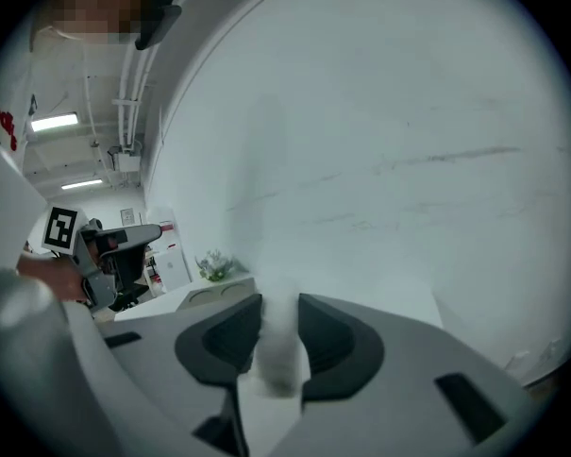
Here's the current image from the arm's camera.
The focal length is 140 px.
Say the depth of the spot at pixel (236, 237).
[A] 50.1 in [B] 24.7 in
B
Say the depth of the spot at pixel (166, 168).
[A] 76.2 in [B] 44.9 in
B
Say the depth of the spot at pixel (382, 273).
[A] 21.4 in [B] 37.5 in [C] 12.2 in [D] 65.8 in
C
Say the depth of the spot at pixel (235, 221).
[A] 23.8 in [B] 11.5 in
A
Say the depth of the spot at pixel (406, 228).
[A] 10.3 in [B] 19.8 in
A
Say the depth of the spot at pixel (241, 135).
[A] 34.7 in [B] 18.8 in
B
